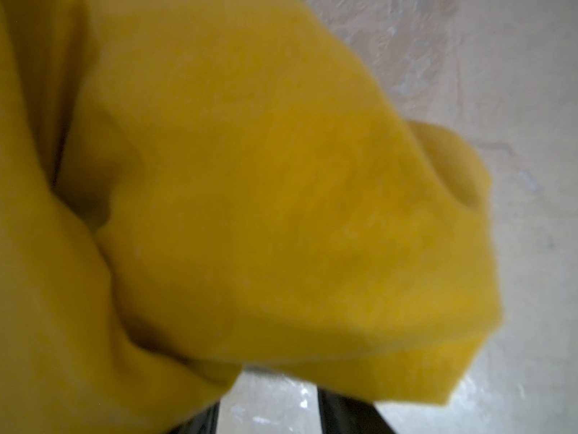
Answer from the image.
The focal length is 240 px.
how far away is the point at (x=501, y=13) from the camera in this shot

9.9 cm.

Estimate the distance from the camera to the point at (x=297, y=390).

11.0 cm.

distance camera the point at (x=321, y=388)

7.9 cm.

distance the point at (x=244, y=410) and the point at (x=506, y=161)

14.7 cm.

